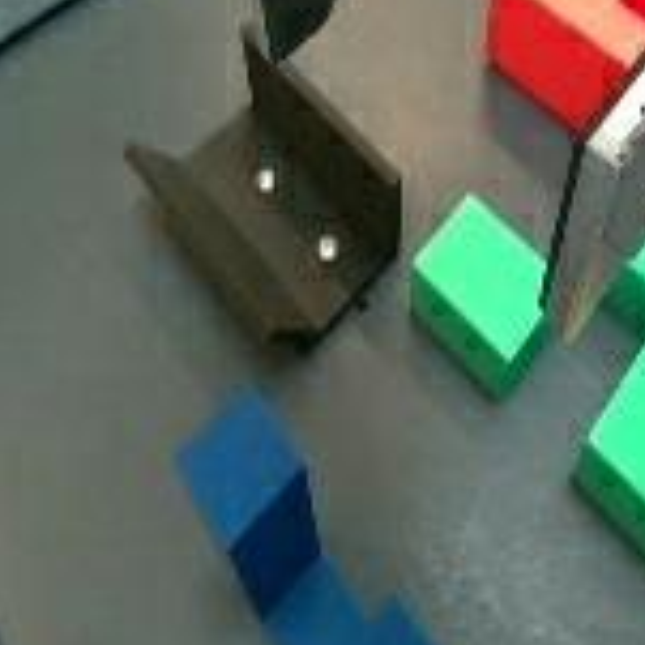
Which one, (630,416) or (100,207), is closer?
(630,416)

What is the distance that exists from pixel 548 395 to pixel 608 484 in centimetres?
4.8

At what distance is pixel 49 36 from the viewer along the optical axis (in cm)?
45.0

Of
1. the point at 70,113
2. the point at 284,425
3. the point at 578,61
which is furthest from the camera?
the point at 70,113

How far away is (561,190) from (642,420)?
126mm

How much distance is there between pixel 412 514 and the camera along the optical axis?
0.302 meters

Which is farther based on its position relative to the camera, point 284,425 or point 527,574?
point 284,425

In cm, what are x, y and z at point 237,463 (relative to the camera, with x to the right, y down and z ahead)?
(-2.6, 3.2, 21.1)

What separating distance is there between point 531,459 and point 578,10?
185 mm

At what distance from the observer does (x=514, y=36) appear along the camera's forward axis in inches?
15.02

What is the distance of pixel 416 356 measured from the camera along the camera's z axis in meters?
0.333

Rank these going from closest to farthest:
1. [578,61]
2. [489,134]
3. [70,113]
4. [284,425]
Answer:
[284,425] < [578,61] < [489,134] < [70,113]

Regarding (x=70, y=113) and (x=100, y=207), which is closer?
(x=100, y=207)

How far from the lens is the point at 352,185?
13.65 inches

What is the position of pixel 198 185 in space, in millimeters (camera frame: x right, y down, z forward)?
(-68, -58, 379)

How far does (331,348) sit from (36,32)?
0.273 m

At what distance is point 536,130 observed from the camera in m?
0.385

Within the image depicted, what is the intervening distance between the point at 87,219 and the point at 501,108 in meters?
0.247

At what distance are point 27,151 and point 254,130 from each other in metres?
0.136

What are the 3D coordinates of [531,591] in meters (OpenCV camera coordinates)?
(0.090, 0.087, 0.283)

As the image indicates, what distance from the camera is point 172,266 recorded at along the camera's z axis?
36.8 centimetres

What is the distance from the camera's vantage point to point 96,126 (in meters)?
0.414

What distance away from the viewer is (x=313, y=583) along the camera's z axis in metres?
0.258
